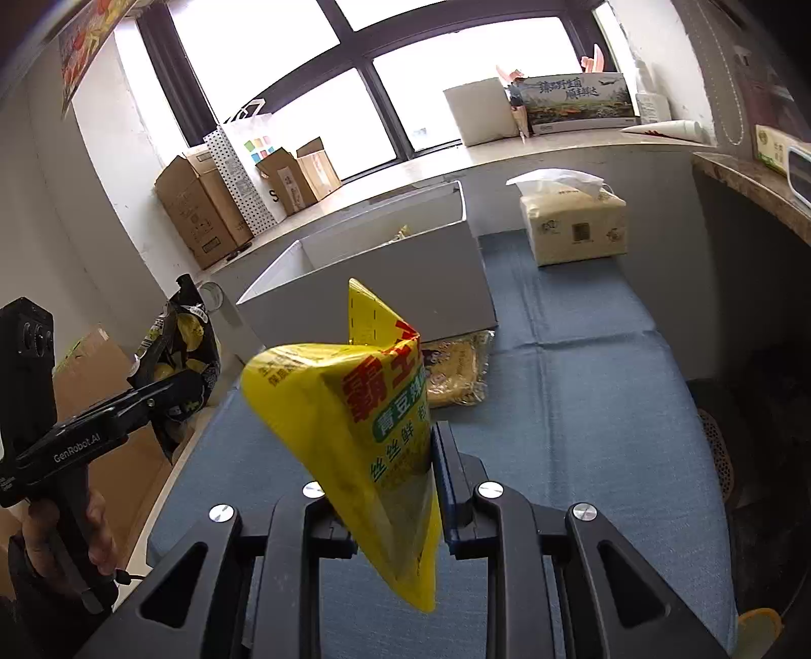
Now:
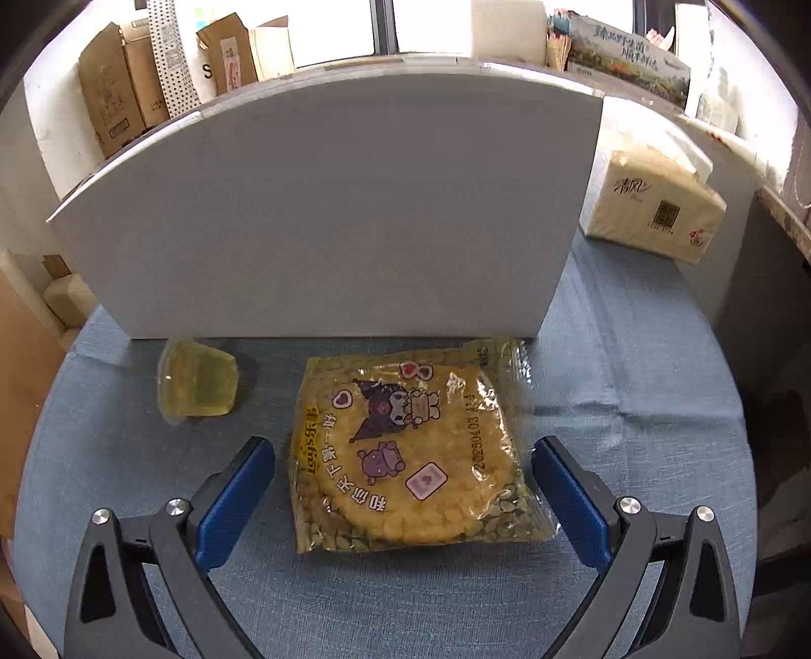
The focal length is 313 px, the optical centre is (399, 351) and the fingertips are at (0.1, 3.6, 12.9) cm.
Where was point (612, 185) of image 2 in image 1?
[537, 232]
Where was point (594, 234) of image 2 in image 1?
[542, 263]
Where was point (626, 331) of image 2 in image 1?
[552, 309]
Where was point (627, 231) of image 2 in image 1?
[560, 254]
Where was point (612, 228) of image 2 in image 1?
[550, 256]
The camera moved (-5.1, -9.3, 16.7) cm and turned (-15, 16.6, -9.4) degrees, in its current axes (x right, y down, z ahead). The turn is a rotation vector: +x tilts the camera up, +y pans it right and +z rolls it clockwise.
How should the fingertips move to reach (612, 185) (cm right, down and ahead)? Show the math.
Same point in image 1: (537, 232)
Lens distortion: too large to triangulate
Depth ≈ 16.0 cm
Right of the camera ≈ 15.1 cm
Down from the camera ≈ -11.8 cm
Offset = (right, down, depth) - fingertips = (15.1, -11.8, 16.0) - (0.1, 3.6, 12.9) = (15.0, -15.4, 3.1) cm
If I closed now, would that point be between the fingertips? no
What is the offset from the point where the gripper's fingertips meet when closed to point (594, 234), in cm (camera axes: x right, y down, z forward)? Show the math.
Same point in image 1: (542, 263)
Lens distortion: too large to triangulate
Depth ≈ 19.9 cm
Right of the camera ≈ 15.5 cm
Down from the camera ≈ -9.2 cm
Offset = (right, down, depth) - fingertips = (15.5, -9.2, 19.9) - (0.1, 3.6, 12.9) = (15.4, -12.8, 7.0) cm
If I closed now, would that point be between the fingertips? no
